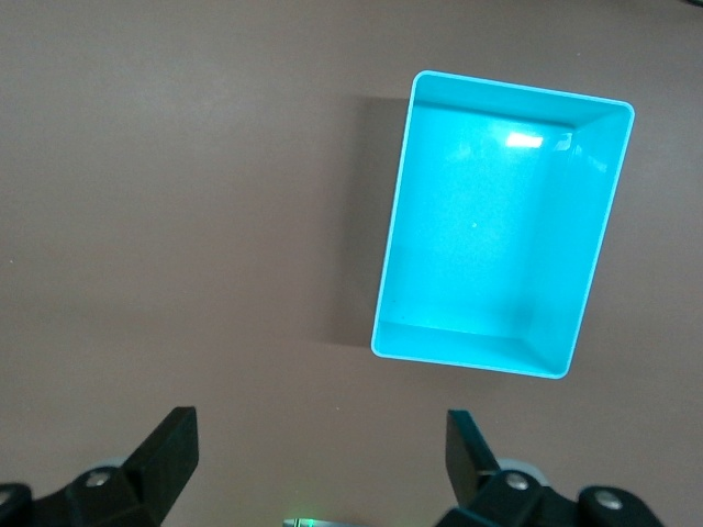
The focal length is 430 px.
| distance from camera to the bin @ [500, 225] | 57.4 centimeters |
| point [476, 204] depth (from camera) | 56.9 centimeters |
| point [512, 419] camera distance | 63.2 centimeters |
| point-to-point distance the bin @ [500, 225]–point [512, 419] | 29.4 centimeters |
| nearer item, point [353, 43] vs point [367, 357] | Point [353, 43] |
